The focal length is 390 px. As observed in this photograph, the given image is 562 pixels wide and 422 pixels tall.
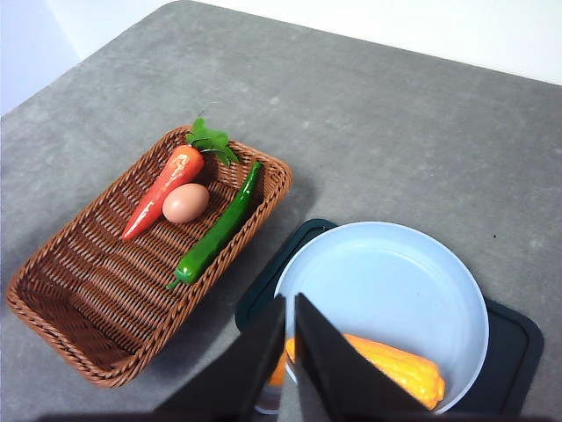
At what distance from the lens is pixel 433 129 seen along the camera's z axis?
55.9cm

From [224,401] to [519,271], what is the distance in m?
0.434

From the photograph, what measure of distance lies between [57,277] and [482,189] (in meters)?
0.507

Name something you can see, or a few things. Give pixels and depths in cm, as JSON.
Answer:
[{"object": "green chili pepper", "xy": [215, 234], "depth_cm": 44.5}, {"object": "basket", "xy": [79, 273], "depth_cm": 46.3}, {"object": "carrot", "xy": [163, 191], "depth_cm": 47.8}, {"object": "corn", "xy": [400, 367], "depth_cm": 32.9}]

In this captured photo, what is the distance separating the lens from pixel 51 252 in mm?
435

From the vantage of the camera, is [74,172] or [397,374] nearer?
[397,374]

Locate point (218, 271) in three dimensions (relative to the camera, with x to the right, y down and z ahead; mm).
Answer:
(-70, 62, 396)

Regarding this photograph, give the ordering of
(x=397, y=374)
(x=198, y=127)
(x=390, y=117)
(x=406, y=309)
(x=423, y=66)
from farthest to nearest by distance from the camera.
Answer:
(x=423, y=66)
(x=390, y=117)
(x=198, y=127)
(x=406, y=309)
(x=397, y=374)

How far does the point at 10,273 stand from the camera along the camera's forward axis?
0.499 m

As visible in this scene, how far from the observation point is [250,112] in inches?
25.05

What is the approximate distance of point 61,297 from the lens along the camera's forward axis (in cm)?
45.0

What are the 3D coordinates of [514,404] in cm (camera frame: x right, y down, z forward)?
(19.4, 16.8, 34.0)

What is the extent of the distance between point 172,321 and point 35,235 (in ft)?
0.967

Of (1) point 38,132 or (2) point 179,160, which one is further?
(1) point 38,132

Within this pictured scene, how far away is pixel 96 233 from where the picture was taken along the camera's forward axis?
0.471 m

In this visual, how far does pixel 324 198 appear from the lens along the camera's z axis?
51.1cm

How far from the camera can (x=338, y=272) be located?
0.436 m

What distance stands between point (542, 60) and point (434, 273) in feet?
1.283
